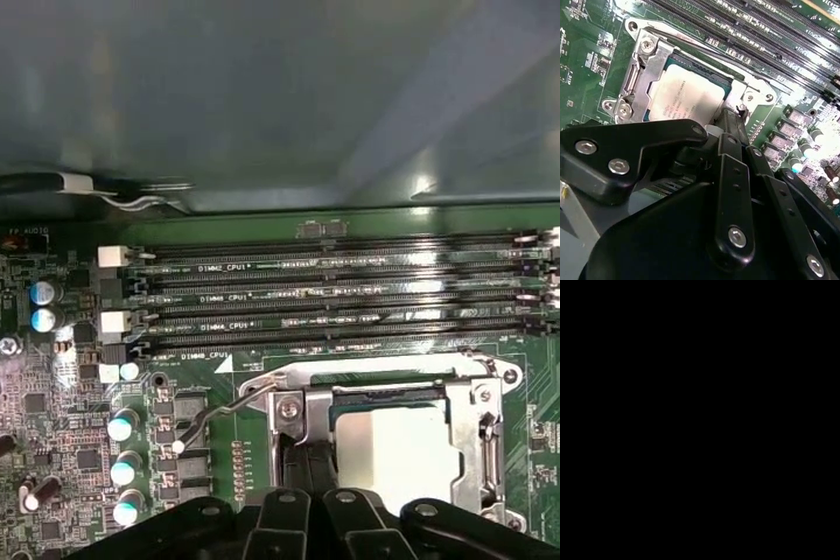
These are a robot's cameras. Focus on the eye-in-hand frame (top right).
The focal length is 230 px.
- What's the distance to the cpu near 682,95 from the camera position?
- 148 mm
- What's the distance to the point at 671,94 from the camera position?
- 148 mm
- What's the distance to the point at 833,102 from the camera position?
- 134 mm
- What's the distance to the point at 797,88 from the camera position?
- 145 mm
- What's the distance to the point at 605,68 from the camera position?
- 152 mm
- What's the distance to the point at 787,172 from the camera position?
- 122 mm
